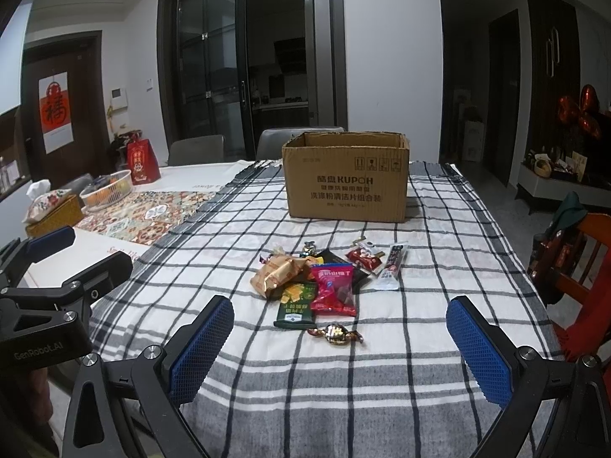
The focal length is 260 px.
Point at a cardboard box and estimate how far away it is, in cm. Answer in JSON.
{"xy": [351, 176], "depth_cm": 46.6}
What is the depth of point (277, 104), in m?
3.43
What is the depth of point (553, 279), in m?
0.46
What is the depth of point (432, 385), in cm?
21.6
